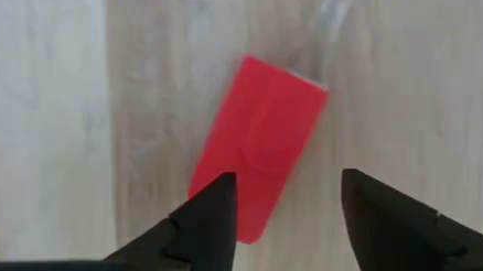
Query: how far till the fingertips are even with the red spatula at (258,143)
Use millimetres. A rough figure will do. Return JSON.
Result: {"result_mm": 12}
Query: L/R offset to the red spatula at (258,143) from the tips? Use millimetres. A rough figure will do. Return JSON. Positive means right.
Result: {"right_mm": -8}
